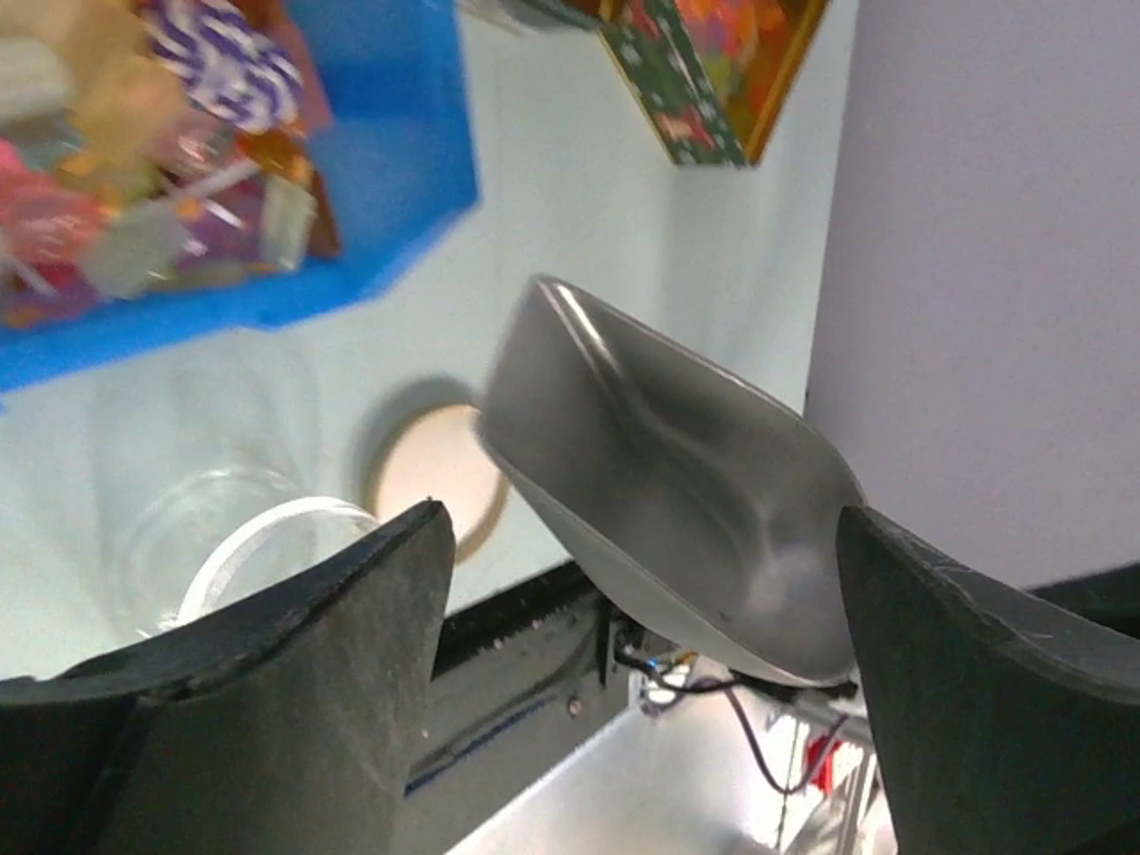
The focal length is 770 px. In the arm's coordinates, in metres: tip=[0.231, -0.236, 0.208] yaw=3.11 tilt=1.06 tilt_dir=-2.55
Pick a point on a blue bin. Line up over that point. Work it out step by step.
Blue bin: at (392, 155)
Spot straight below the gripper: (144, 364)
Offset right in the picture ≈ 0.042 m
Offset up in the picture ≈ 0.067 m
Picture right, in the arm's axes = (cos(yaw), sin(yaw)) = (cos(3.11), sin(3.11)) = (-1.000, 0.032)
Picture up, in the arm's axes = (-sin(yaw), cos(yaw)) = (-0.032, -1.000)
Move = offset right * picture right + offset up * picture up = 0.042 * (-1.000, 0.032) + 0.067 * (-0.032, -1.000) = (-0.044, -0.066) m
Goal = tip + move = (0.231, -0.236) + (-0.044, -0.066) = (0.187, -0.302) m
Length of the move = sqrt((-0.044)^2 + (-0.066)^2) = 0.079 m
Lined up to begin with (within 0.02 m)? 0.079 >= 0.02, so no
